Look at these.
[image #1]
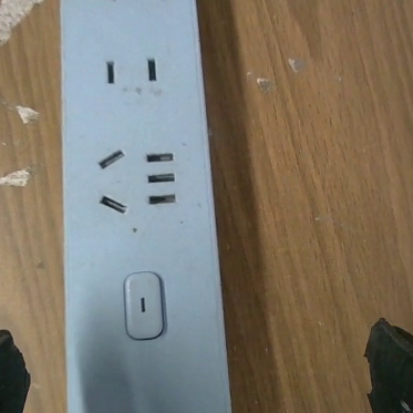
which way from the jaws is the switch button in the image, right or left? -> left
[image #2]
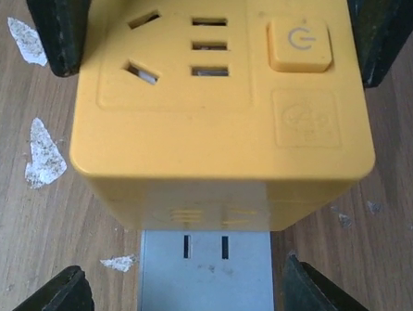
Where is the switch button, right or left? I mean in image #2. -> right
